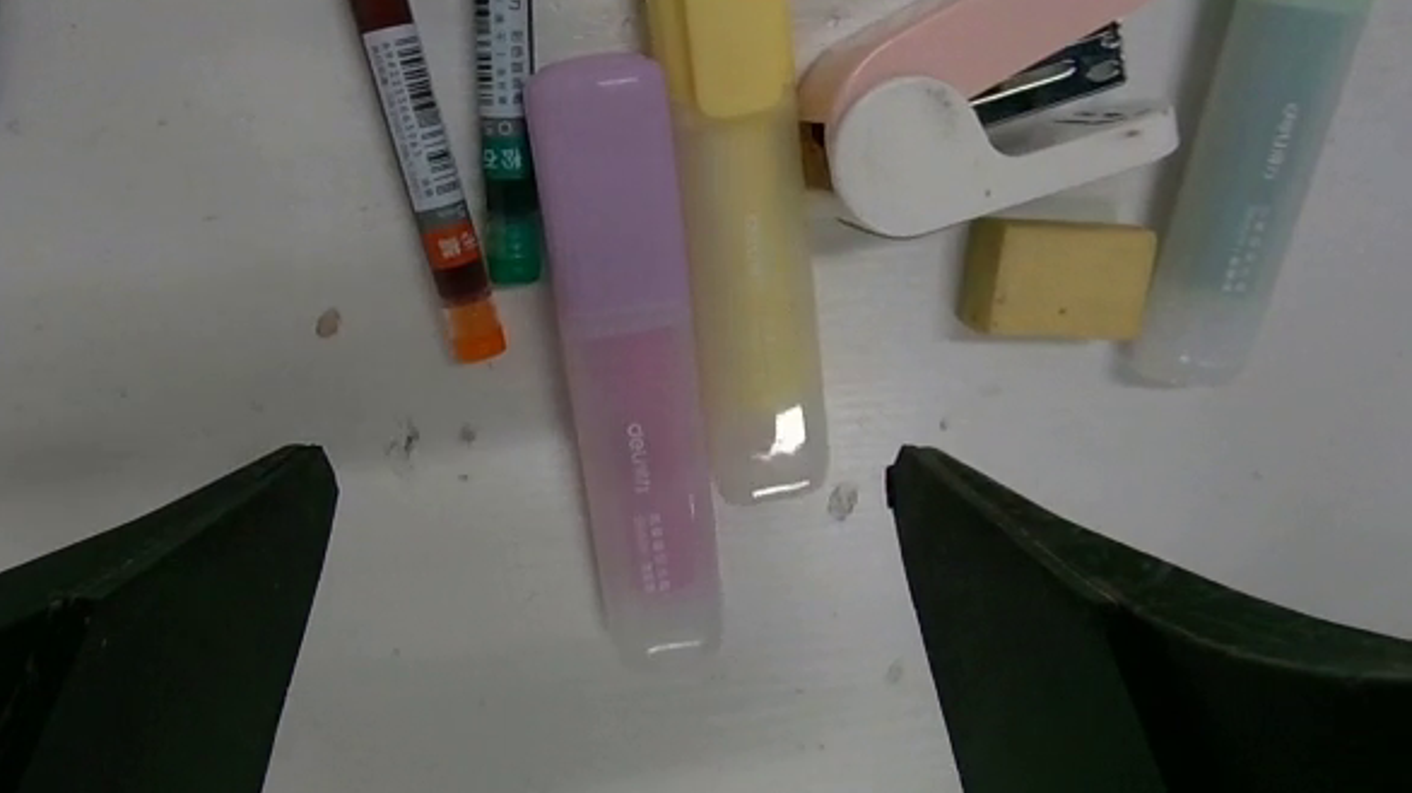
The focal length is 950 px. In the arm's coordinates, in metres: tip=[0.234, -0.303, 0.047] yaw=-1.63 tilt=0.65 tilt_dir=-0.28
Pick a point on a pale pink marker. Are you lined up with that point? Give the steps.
Pale pink marker: at (632, 350)
Spot straight below the gripper: (595, 424)
Error right in the image ≈ 0.007 m
Error up in the image ≈ 0.013 m
Image right, in the arm's axes = (cos(yaw), sin(yaw)) = (cos(-1.63), sin(-1.63)) = (-0.059, -0.998)
Image up, in the arm's axes = (-sin(yaw), cos(yaw)) = (0.998, -0.059)
Move = error right × image right + error up × image up = 0.007 × (-0.059, -0.998) + 0.013 × (0.998, -0.059) = (0.013, -0.008) m
Target = tip + move = (0.234, -0.303) + (0.013, -0.008) = (0.247, -0.311) m
Length of the move = √(0.013² + (-0.008)²) = 0.015 m
Lined up (within 0.02 m)? 0.015 < 0.02, so yes
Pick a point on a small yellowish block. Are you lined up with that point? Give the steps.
Small yellowish block: at (1059, 278)
Spot straight below the gripper: (595, 424)
Error right in the image ≈ 0.089 m
Error up in the image ≈ 0.023 m
Image right, in the arm's axes = (cos(yaw), sin(yaw)) = (cos(-1.63), sin(-1.63)) = (-0.059, -0.998)
Image up, in the arm's axes = (-sin(yaw), cos(yaw)) = (0.998, -0.059)
Move = error right × image right + error up × image up = 0.089 × (-0.059, -0.998) + 0.023 × (0.998, -0.059) = (0.018, -0.090) m
Target = tip + move = (0.234, -0.303) + (0.018, -0.090) = (0.252, -0.393) m
Length of the move = √(0.018² + (-0.090)²) = 0.092 m
Lined up (within 0.02 m)? 0.092 ≥ 0.02, so no
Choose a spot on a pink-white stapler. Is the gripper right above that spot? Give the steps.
Pink-white stapler: at (979, 97)
Spot straight below the gripper: (595, 424)
Error right in the image ≈ 0.065 m
Error up in the image ≈ 0.056 m
Image right, in the arm's axes = (cos(yaw), sin(yaw)) = (cos(-1.63), sin(-1.63)) = (-0.059, -0.998)
Image up, in the arm's axes = (-sin(yaw), cos(yaw)) = (0.998, -0.059)
Move = error right × image right + error up × image up = 0.065 × (-0.059, -0.998) + 0.056 × (0.998, -0.059) = (0.052, -0.068) m
Target = tip + move = (0.234, -0.303) + (0.052, -0.068) = (0.286, -0.371) m
Length of the move = √(0.052² + (-0.068)²) = 0.086 m
Lined up (within 0.02 m)? 0.086 ≥ 0.02, so no
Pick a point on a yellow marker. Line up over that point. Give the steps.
Yellow marker: at (726, 157)
Spot straight below the gripper: (595, 424)
Error right in the image ≈ 0.023 m
Error up in the image ≈ 0.046 m
Image right, in the arm's axes = (cos(yaw), sin(yaw)) = (cos(-1.63), sin(-1.63)) = (-0.059, -0.998)
Image up, in the arm's axes = (-sin(yaw), cos(yaw)) = (0.998, -0.059)
Move = error right × image right + error up × image up = 0.023 × (-0.059, -0.998) + 0.046 × (0.998, -0.059) = (0.045, -0.026) m
Target = tip + move = (0.234, -0.303) + (0.045, -0.026) = (0.279, -0.329) m
Length of the move = √(0.045² + (-0.026)²) = 0.052 m
Lined up to begin with (within 0.02 m)? 0.052 ≥ 0.02, so no
